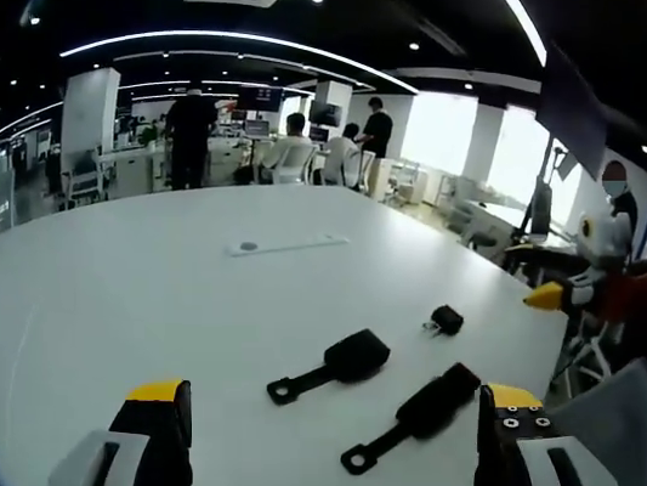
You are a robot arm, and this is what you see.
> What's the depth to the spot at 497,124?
317.1 centimetres.
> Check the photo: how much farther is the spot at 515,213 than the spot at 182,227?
155.4 centimetres.
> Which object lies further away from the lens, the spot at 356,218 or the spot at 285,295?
The spot at 356,218.
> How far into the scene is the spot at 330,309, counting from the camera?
41.0 centimetres.
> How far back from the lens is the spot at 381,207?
108.0 centimetres.
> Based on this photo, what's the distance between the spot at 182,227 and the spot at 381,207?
78.9 centimetres.
